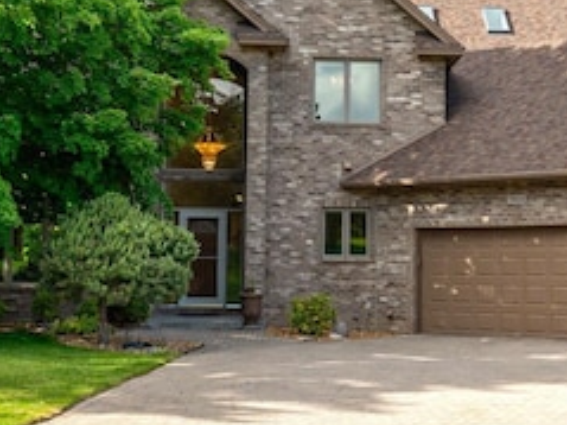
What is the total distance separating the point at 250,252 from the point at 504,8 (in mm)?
11185

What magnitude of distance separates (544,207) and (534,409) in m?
9.97

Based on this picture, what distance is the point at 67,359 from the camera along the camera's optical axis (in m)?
18.1

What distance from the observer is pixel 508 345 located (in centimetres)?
2201

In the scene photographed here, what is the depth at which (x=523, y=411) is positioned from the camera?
45.7 feet

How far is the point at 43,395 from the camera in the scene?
14.5m

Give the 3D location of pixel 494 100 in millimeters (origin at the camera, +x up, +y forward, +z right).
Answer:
(2398, 26780, 4550)

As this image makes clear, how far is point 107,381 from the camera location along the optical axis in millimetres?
15910

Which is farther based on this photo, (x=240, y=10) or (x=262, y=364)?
(x=240, y=10)

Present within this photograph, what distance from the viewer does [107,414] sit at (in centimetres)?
1362

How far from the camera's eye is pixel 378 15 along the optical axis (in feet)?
87.7

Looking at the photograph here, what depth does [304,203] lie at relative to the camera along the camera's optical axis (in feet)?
87.2

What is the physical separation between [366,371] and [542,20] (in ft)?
57.3

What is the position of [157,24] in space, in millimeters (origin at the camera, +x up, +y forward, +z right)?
(3377, 22670, -2257)

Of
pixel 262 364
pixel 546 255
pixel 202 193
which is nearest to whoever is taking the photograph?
pixel 262 364

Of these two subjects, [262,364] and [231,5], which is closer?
[262,364]

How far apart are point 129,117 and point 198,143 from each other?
542cm

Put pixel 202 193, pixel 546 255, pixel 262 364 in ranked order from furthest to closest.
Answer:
pixel 202 193 > pixel 546 255 > pixel 262 364

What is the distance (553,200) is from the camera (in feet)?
76.8

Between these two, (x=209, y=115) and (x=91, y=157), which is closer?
(x=91, y=157)

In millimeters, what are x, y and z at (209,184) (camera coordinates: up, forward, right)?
(641, 28058, -1616)

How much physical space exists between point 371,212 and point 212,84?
178 inches

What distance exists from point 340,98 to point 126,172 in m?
6.00
